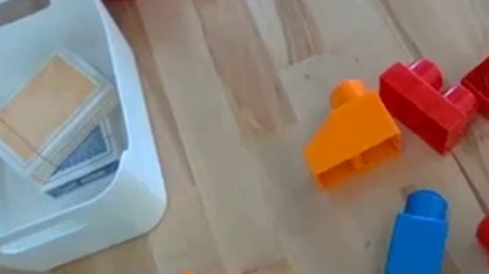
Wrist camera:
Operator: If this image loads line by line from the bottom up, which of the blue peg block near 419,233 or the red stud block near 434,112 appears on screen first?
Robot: the blue peg block
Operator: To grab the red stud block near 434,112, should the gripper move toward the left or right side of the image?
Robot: right
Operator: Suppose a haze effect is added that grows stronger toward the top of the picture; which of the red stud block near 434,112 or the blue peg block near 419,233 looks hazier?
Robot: the red stud block
